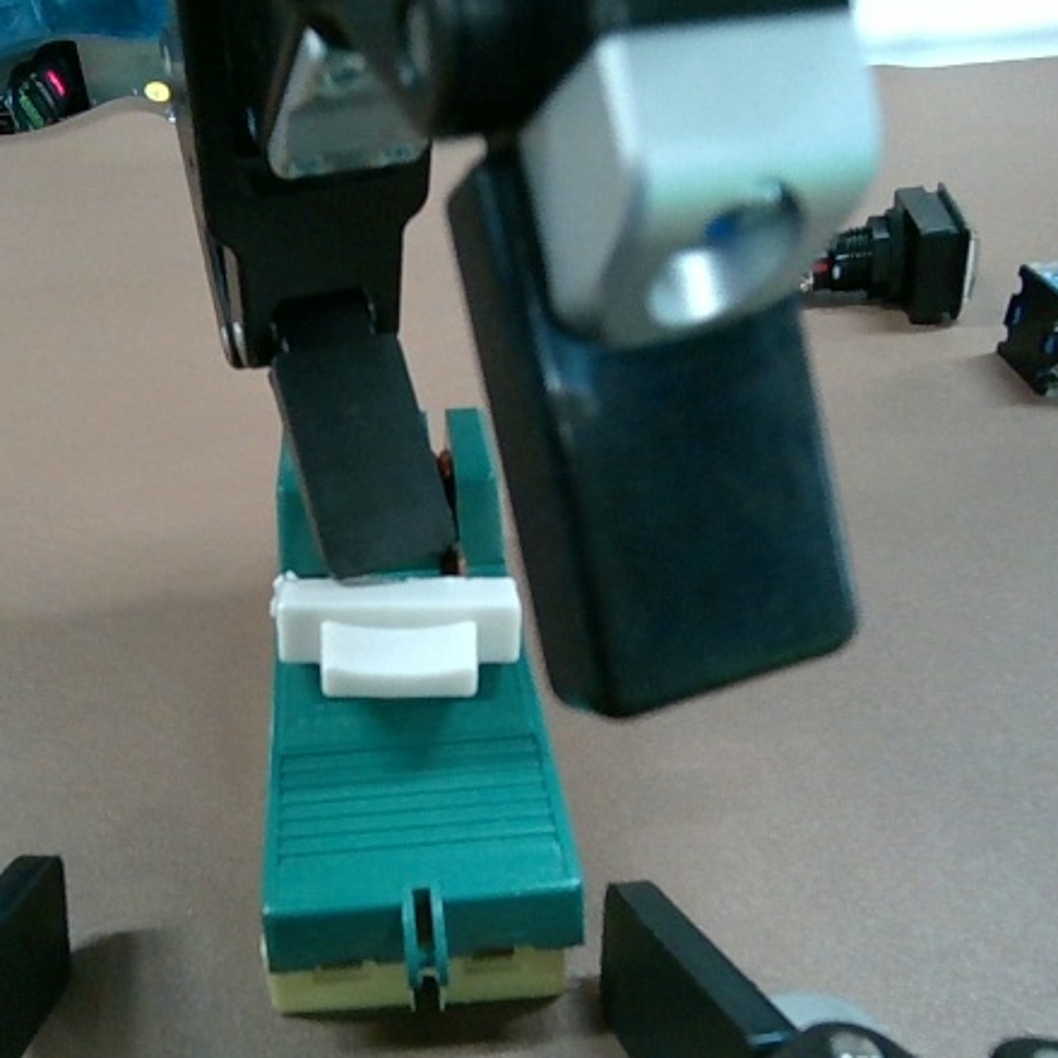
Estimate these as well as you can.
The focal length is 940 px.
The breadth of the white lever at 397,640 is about 1.8 cm.
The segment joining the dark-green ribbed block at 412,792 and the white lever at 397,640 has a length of 2.3 cm.
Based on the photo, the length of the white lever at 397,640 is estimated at 3.8 cm.
